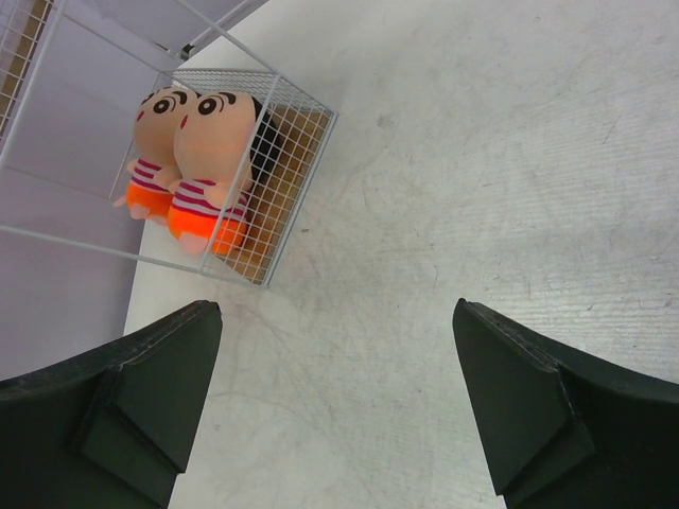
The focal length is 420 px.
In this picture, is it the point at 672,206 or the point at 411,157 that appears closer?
the point at 672,206

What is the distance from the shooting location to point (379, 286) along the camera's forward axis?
13.59 inches

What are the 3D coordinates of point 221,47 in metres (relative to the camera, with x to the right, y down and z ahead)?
(-0.182, -0.323, 0.650)

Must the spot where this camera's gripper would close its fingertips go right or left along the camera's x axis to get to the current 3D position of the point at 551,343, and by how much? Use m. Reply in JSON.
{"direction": "right", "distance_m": 0.054}

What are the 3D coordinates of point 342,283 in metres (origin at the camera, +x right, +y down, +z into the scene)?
(0.004, 0.027, 0.373)

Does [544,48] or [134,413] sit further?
[544,48]

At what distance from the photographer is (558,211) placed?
26.4 cm

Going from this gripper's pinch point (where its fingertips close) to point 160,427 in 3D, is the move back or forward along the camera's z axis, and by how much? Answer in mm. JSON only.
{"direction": "back", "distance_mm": 48}

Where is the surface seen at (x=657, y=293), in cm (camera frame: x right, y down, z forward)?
(17.2, 2.2, 22.2)

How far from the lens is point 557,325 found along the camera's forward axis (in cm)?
25.0

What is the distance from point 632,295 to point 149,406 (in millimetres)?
246

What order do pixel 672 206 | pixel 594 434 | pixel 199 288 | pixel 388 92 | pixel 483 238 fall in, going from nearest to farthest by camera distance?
pixel 594 434 → pixel 672 206 → pixel 483 238 → pixel 388 92 → pixel 199 288

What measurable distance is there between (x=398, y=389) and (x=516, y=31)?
285 millimetres

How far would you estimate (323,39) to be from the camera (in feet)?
1.561

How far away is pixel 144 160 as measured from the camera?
520 mm

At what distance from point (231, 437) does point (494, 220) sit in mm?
331

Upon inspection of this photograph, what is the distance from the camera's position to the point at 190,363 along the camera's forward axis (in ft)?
0.399

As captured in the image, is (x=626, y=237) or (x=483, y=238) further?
(x=483, y=238)

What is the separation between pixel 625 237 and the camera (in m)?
0.237

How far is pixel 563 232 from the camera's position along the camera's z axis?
0.259m

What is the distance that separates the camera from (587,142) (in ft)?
0.860

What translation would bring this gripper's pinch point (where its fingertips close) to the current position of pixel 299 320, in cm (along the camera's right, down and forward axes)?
(-3.3, 4.6, 24.9)

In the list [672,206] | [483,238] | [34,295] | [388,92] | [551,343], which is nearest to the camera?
[551,343]

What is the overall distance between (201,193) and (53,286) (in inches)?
14.05

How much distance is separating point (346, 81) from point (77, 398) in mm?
418

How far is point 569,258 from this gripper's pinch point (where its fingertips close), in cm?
18.0

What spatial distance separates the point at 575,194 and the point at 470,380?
183 millimetres
